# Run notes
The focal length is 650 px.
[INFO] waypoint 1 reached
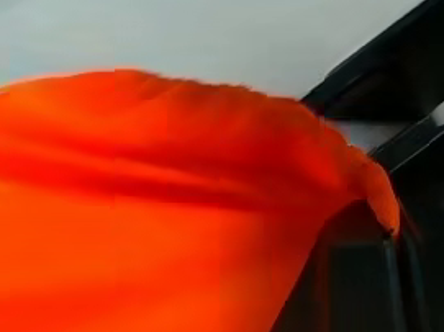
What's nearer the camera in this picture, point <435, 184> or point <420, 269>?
point <420, 269>
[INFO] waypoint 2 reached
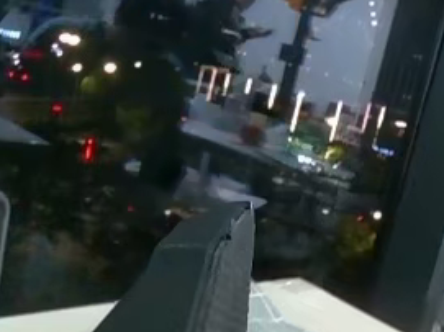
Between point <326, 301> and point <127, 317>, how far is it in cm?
82.5
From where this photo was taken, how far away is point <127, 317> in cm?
7.1
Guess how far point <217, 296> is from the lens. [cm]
7.5
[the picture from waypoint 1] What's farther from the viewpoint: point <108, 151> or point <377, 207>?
point <108, 151>
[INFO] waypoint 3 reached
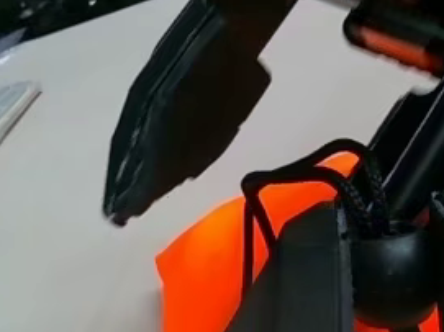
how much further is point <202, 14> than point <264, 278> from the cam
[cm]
6.6
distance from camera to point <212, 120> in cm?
15.4
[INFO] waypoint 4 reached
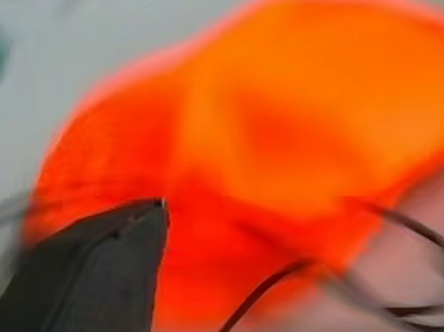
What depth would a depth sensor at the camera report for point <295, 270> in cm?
17.4
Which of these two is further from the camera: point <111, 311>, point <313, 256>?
point <313, 256>
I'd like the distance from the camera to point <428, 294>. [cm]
16.8
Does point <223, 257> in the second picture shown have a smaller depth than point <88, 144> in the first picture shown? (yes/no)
Yes
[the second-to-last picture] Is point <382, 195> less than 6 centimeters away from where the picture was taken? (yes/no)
No
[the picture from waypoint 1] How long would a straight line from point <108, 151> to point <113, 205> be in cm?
1.2
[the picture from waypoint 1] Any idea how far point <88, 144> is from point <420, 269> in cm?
8.4
